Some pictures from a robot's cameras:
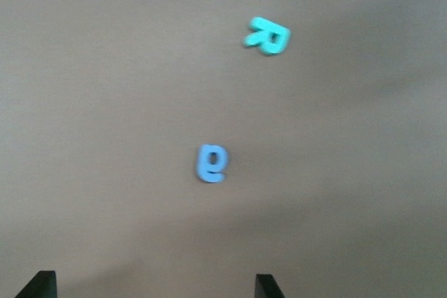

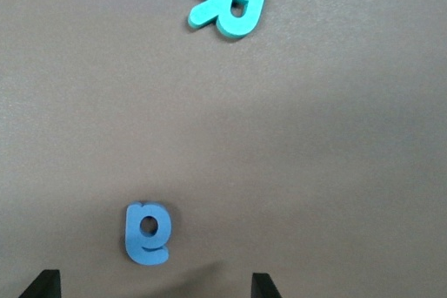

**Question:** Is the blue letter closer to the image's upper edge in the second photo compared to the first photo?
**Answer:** No.

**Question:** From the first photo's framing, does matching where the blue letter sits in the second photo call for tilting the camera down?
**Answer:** No.

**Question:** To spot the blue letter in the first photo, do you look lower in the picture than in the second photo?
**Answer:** No.

